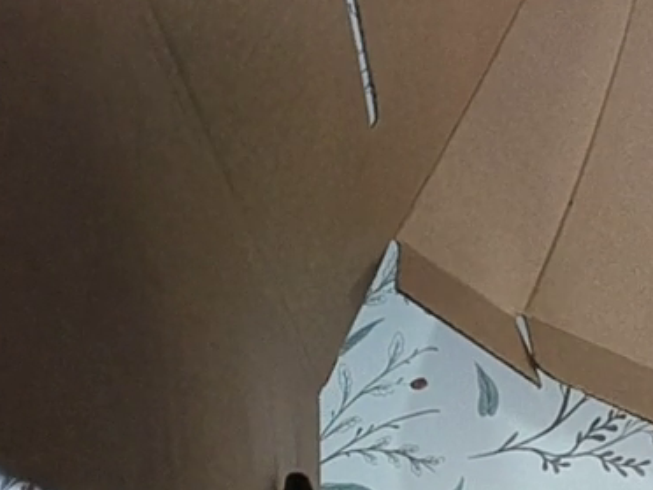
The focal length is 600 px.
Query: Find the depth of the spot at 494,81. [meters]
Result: 0.287m
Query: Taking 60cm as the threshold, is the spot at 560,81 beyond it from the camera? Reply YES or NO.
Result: NO
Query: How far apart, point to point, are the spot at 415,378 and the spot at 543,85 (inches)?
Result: 6.3in
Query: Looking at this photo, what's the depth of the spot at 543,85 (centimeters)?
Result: 28.3cm
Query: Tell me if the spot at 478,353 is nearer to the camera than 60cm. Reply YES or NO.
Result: YES
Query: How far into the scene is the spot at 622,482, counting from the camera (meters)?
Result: 0.244m
